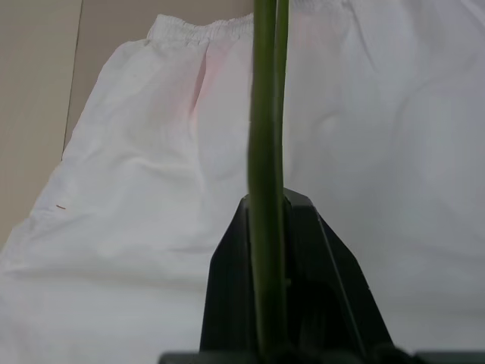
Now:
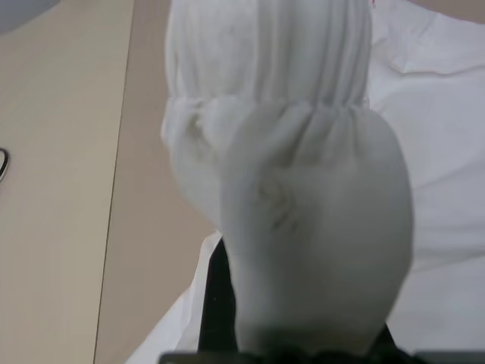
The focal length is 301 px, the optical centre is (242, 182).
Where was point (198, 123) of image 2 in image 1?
moved
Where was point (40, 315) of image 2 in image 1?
out of view
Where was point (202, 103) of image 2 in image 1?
moved
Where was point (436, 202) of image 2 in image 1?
[391, 214]
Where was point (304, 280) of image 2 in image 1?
out of view
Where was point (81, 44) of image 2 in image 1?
[32, 13]
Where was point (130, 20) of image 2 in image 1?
out of view
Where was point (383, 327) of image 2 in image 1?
on the gripper
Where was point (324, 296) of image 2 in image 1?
out of view
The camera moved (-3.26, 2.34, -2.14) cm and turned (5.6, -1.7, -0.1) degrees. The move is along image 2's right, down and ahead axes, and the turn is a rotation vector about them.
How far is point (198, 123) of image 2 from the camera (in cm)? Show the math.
Same point in image 1: it moved, so can't triangulate
Depth ≈ 7.3 cm
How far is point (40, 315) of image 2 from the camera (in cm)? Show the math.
Same point in image 1: out of view, so can't triangulate
Depth ≈ 29.1 cm
